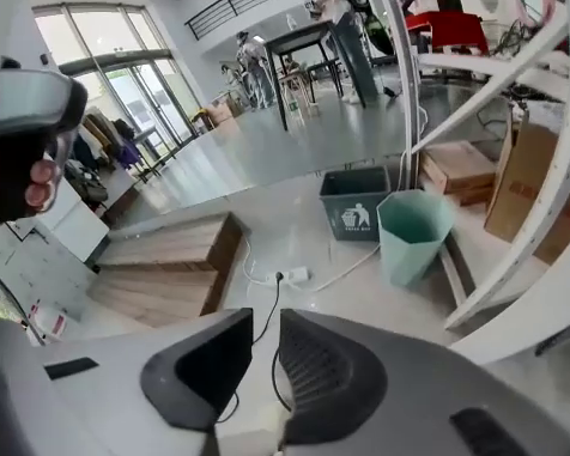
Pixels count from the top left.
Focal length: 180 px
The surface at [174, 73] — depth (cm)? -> approx. 351.1 cm
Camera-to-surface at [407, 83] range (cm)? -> approx. 46.0 cm
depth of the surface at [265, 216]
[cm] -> approx. 101.8 cm
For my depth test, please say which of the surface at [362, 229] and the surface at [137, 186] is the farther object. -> the surface at [137, 186]
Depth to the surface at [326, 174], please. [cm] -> approx. 78.2 cm
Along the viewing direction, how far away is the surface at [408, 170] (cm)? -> approx. 69.9 cm
